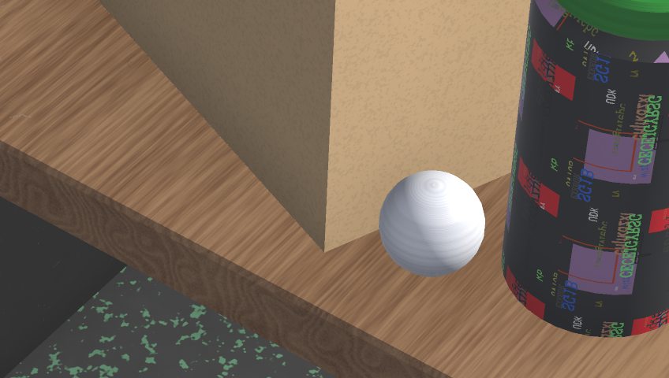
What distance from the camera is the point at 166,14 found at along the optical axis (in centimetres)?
93.7

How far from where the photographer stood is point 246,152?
3.012ft

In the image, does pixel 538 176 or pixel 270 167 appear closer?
pixel 538 176

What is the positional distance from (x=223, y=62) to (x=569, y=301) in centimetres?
16.0

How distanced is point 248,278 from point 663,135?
17.1cm

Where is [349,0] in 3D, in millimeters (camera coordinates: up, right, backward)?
(62, 5, -814)

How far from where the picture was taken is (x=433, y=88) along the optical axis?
868mm

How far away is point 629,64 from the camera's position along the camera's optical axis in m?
0.772

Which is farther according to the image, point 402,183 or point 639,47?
point 402,183

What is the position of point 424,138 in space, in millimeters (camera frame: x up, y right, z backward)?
(18, 32, -883)

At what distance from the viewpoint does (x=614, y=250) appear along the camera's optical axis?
0.827 metres

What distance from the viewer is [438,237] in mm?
858

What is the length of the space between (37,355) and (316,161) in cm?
106.6

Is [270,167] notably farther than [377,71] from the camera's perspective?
Yes

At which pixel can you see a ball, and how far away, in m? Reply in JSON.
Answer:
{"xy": [431, 223], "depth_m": 0.857}

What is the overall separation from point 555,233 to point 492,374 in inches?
2.20

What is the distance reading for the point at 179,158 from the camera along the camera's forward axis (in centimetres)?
92.4

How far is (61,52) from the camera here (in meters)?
0.967
